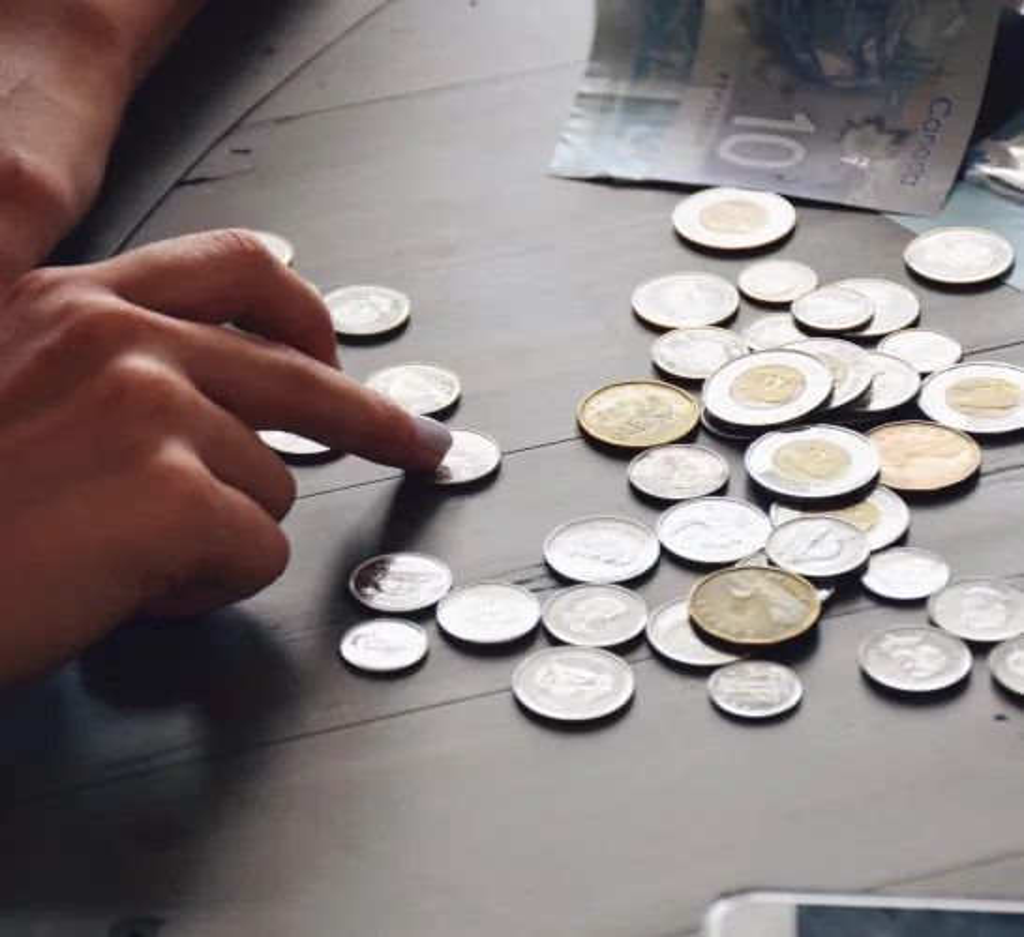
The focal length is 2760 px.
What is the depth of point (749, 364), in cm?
61.5
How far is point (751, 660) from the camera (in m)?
0.54
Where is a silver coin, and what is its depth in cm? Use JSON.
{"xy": [813, 461], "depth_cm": 58.3}
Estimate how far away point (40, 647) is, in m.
0.54
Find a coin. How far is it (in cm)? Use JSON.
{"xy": [861, 514], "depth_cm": 57.0}
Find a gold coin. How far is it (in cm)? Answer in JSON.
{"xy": [754, 606], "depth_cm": 54.5}
